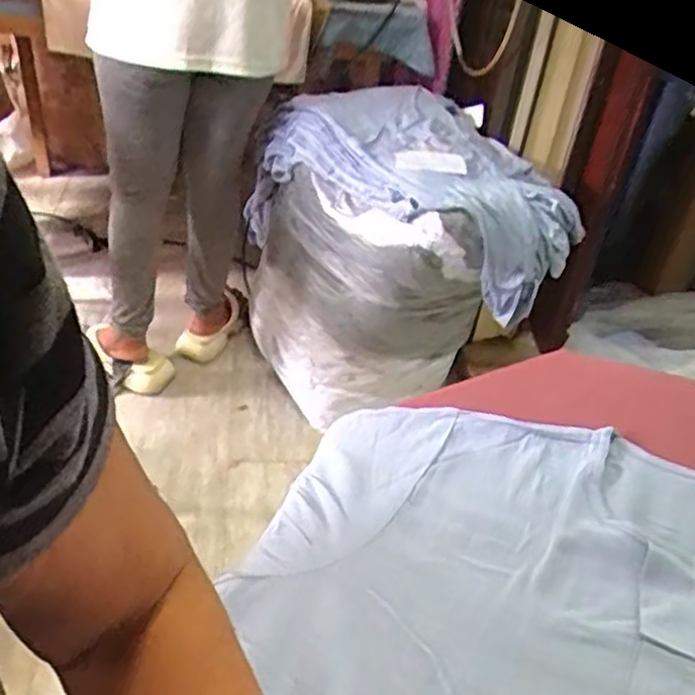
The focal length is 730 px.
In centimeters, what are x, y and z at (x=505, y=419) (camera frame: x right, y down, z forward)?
(12.2, 5.6, 56.5)

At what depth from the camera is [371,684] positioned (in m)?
0.40

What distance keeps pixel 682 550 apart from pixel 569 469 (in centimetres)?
9.4

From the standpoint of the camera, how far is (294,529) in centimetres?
47.9

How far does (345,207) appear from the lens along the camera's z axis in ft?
4.93

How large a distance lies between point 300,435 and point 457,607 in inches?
49.87

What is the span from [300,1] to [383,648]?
1470 millimetres

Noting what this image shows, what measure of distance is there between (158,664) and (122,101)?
4.111 feet

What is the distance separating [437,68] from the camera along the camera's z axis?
62.96 inches

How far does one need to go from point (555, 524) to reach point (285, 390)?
1.32 m

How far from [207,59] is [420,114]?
0.43 m

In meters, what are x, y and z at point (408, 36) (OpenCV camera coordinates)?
(0.150, -0.763, 1.804)

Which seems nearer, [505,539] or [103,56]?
[505,539]

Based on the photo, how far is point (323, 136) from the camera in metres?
1.44

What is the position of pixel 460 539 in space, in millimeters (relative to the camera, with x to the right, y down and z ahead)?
(73, 125, 478)

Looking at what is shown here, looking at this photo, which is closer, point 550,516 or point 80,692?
point 80,692

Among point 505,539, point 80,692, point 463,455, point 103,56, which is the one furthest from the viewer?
point 103,56

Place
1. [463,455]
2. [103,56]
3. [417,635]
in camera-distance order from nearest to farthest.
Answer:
[417,635] < [463,455] < [103,56]

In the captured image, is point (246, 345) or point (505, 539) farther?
point (246, 345)

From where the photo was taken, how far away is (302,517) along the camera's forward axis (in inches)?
19.21

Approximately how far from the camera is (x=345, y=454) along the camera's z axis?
536 millimetres

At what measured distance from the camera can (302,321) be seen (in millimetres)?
1655

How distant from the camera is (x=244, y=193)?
1758 mm
